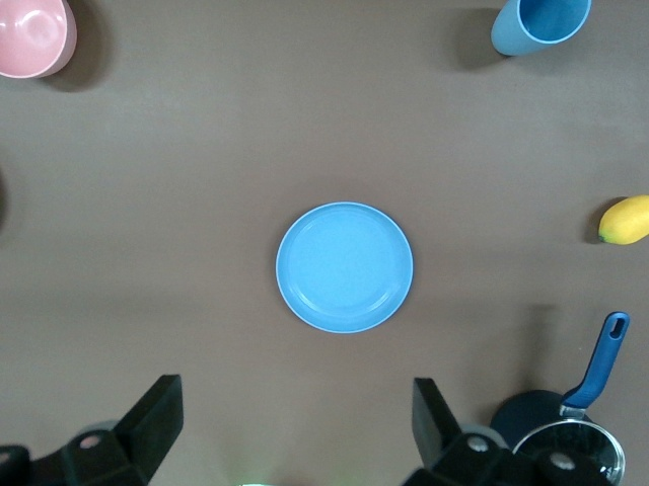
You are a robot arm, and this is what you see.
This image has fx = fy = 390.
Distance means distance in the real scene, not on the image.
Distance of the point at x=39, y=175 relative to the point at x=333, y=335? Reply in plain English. distance from the point at x=333, y=335 to the point at x=39, y=175 is roughly 50.0 cm
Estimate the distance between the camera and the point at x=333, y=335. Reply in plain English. The depth at the point at x=333, y=335 is 62.2 cm.
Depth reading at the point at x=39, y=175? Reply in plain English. Measured from the camera, the point at x=39, y=175 is 57.0 cm away.
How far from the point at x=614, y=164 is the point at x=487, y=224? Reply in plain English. The point at x=614, y=164 lies at a distance from the point at x=487, y=224 of about 19.7 cm.
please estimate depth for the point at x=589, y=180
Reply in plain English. Measured from the camera, the point at x=589, y=180 is 56.6 cm away.
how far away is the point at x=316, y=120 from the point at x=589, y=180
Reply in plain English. The 3D distance between the point at x=589, y=180 and the point at x=316, y=120 comes to 40.5 cm.
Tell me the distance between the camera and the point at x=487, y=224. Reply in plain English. Looking through the camera, the point at x=487, y=224 is about 58.1 cm away.
